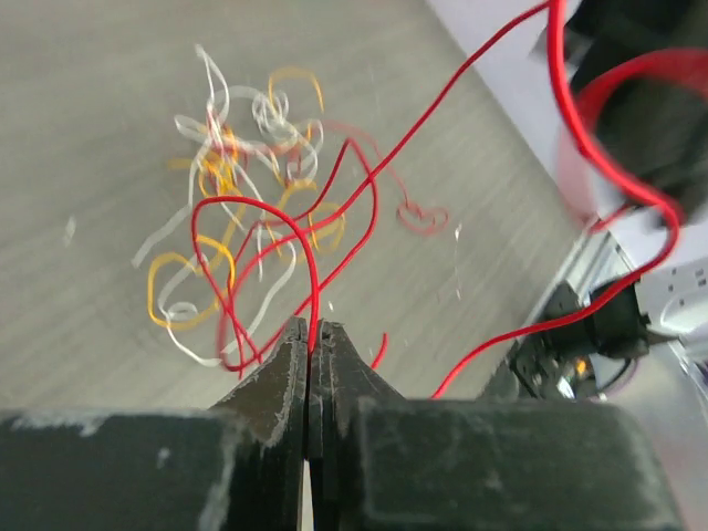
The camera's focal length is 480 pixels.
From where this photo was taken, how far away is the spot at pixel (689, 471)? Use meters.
about 0.748m
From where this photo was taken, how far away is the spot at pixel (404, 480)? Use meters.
about 0.031m
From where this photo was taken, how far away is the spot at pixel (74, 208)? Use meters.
about 0.368m
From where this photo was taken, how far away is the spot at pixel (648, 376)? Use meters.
about 0.777m
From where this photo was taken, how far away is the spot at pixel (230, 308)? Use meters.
about 0.417m
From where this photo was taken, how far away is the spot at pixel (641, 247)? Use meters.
about 0.851m
